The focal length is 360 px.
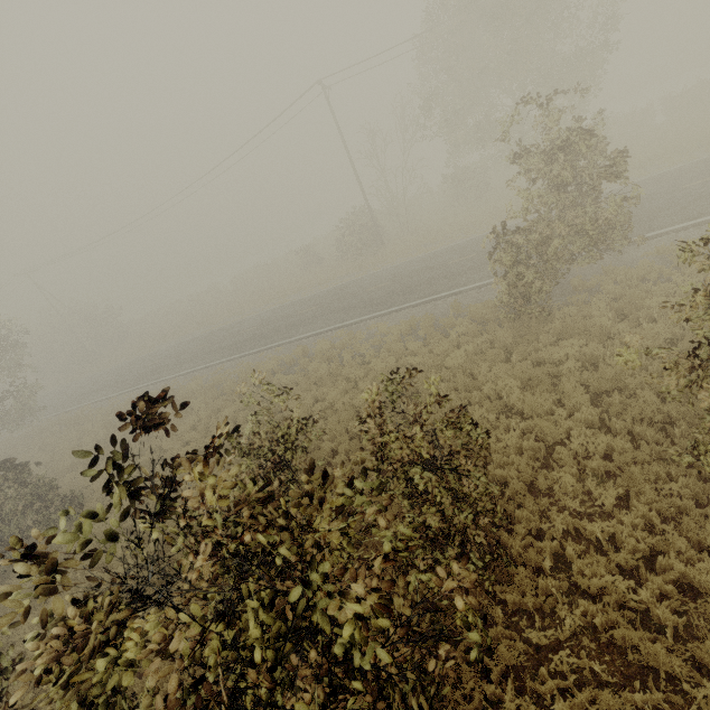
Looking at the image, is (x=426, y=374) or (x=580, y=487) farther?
(x=426, y=374)

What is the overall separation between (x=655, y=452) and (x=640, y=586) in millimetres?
2584

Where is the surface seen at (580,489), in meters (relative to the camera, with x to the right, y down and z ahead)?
(4.36, 2.61, 6.92)

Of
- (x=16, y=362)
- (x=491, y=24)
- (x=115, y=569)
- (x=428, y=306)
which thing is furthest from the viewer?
(x=16, y=362)

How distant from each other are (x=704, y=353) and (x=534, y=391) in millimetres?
5016

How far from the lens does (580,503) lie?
679 centimetres

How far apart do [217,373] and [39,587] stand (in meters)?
20.3

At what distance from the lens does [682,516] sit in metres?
5.94

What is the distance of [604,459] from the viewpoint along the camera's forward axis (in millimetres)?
7299

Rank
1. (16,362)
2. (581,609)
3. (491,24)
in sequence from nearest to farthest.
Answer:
(581,609)
(491,24)
(16,362)

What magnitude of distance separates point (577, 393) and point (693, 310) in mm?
4418

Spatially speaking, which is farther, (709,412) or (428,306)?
(428,306)

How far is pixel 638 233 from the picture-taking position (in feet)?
44.6

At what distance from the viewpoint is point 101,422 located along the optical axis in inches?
868

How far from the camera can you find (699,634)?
4665 mm

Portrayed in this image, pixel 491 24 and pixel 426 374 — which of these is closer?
pixel 426 374

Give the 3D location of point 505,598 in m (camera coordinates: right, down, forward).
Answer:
(2.48, 4.01, 5.90)

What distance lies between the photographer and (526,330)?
11436 mm

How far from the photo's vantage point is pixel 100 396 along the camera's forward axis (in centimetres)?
2773

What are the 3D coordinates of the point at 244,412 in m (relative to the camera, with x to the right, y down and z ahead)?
(-4.66, 2.42, 15.13)

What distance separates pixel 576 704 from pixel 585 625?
41.6 inches

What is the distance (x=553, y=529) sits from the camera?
634cm
